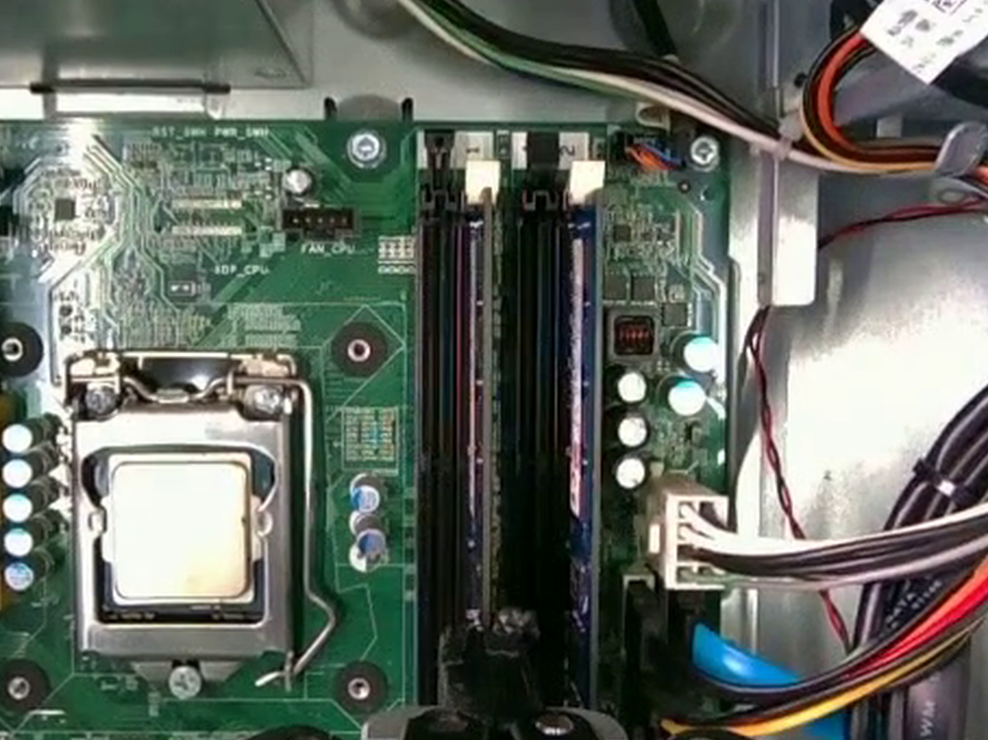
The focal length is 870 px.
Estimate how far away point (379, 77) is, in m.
0.20
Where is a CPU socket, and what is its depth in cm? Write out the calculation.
Location: (186, 475)
Opposite edges: (187, 353), (187, 658)
Size in the image = 658 − 353 = 305 px
Actual size ≈ 6.6 cm
Distance = focal length × actual size / size in the image = 870 × 6.6 / 305 = 18.8 cm
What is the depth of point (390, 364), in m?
0.19
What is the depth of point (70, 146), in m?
0.19
